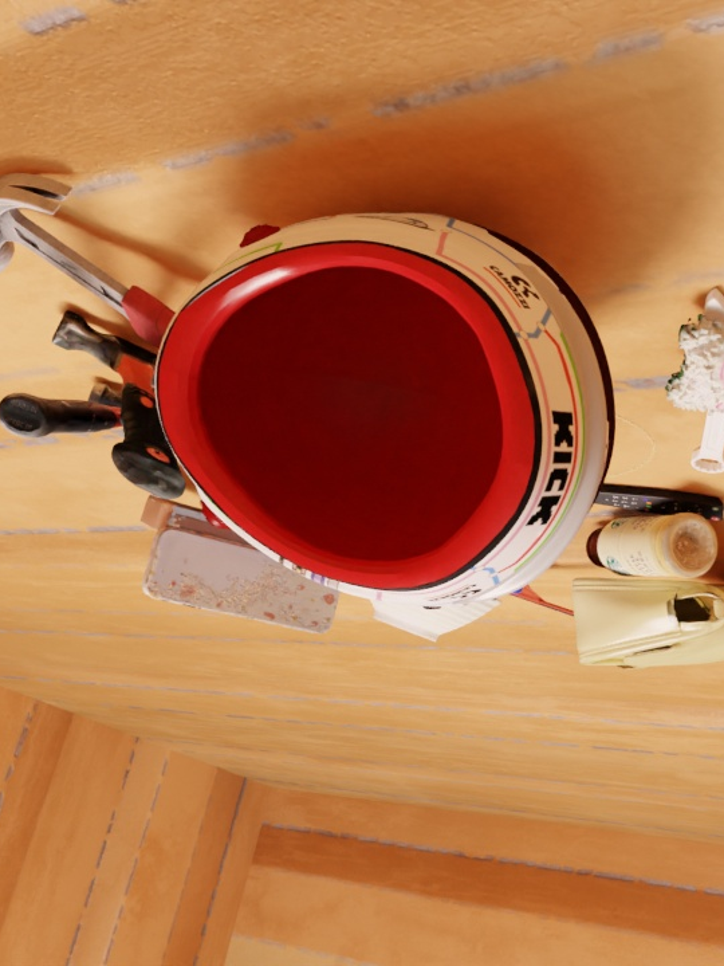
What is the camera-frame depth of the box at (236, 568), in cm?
132.7
